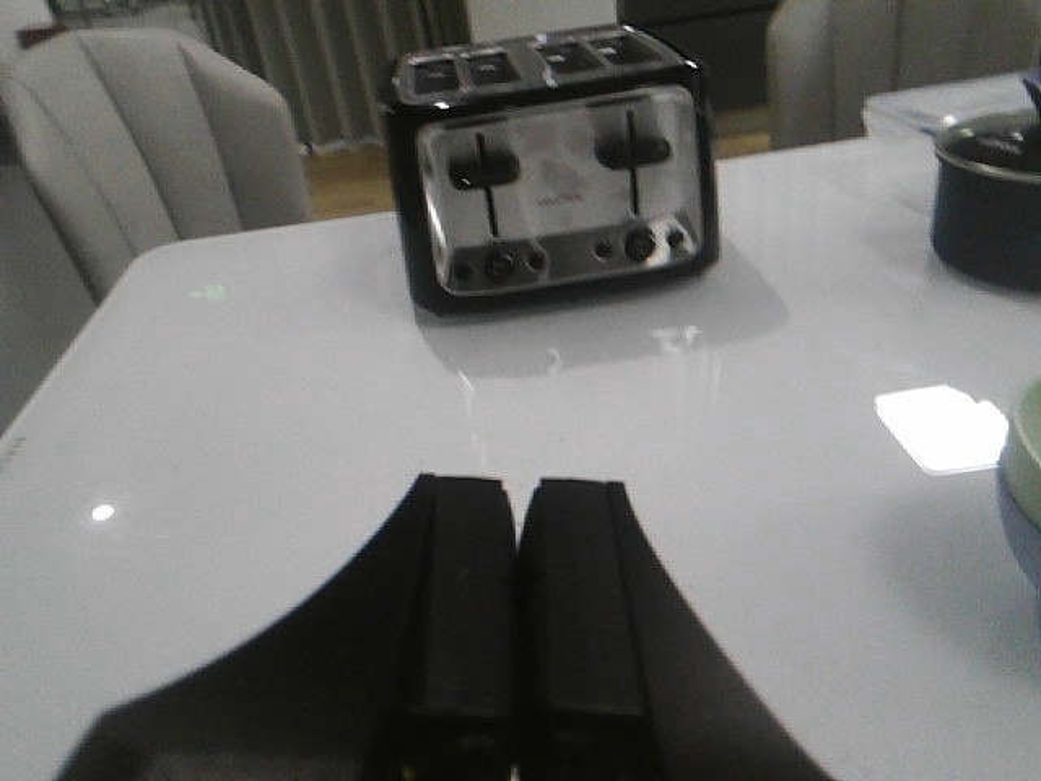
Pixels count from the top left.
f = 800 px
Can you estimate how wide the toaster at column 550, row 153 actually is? 24.6 centimetres.
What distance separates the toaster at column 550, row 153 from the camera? 61.0 centimetres.
